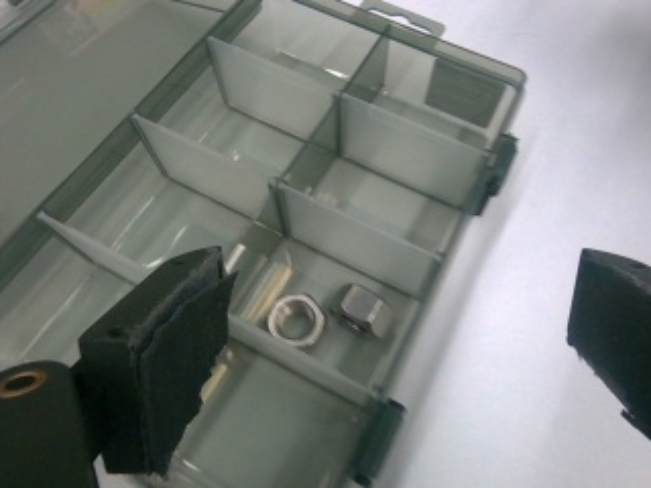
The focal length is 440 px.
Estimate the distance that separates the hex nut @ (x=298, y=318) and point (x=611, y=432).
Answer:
Approx. 12.9 cm
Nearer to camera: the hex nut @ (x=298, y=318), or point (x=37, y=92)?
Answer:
The hex nut @ (x=298, y=318)
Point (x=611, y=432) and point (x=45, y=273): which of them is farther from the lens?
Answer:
Point (x=45, y=273)
